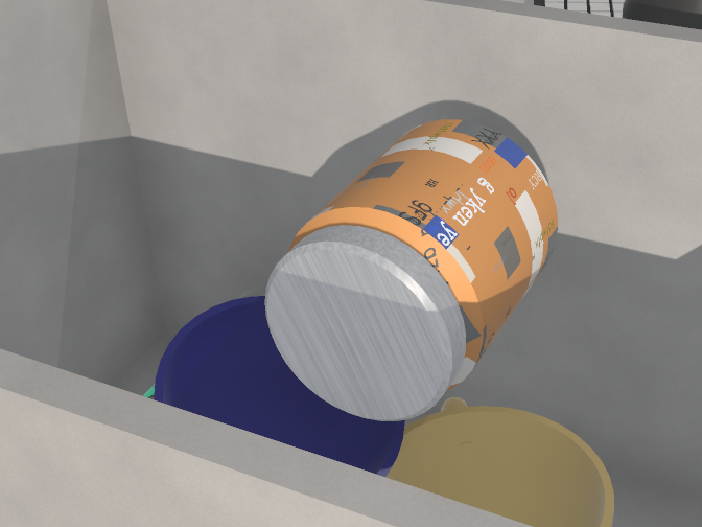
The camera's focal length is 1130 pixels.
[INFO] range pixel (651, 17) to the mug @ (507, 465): 21 centimeters
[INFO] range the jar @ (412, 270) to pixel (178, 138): 23 centimeters
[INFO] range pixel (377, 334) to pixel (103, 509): 12 centimeters
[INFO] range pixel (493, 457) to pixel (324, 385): 9 centimeters
